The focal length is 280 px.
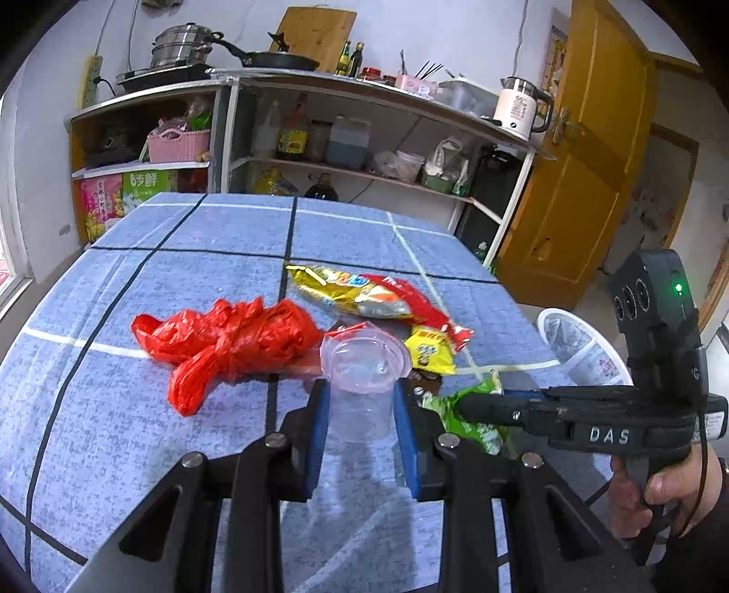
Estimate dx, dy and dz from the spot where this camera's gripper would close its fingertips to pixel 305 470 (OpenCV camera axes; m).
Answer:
(-0.016, 0.011, -0.060)

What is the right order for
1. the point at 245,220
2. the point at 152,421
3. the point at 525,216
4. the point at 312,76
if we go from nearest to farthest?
the point at 152,421 < the point at 245,220 < the point at 312,76 < the point at 525,216

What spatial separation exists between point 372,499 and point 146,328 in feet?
0.57

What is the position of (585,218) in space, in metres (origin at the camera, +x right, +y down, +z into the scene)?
(1.122, -0.473, 1.003)

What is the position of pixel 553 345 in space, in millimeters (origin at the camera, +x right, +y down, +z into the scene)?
(372, 63, 444)

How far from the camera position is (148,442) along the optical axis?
114 mm

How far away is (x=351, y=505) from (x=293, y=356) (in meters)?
0.09

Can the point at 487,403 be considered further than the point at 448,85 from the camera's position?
No

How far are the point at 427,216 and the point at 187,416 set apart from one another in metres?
1.41

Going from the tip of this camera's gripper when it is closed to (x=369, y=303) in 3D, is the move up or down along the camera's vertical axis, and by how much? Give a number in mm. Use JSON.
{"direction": "up", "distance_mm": 42}

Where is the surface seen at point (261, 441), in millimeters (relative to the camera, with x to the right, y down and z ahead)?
(-31, 40, 77)

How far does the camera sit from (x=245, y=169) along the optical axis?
98.4 cm

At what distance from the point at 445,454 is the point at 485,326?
0.24m

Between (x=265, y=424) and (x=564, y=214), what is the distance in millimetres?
1406

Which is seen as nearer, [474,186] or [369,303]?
[369,303]

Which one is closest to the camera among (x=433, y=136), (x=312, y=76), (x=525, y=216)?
(x=312, y=76)

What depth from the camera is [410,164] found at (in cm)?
101.7

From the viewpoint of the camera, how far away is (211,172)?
689 millimetres

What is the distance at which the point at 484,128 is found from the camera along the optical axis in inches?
28.80

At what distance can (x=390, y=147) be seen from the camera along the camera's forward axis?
1109mm

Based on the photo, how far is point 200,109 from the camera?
59.5cm

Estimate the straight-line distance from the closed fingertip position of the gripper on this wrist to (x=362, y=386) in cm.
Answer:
1.2

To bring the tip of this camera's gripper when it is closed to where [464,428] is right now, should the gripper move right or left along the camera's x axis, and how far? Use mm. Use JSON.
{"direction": "right", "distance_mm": 65}

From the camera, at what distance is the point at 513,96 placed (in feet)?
2.05

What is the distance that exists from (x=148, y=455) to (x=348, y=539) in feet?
0.39

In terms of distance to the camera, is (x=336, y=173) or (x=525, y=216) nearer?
(x=525, y=216)

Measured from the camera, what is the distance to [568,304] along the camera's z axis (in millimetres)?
1367
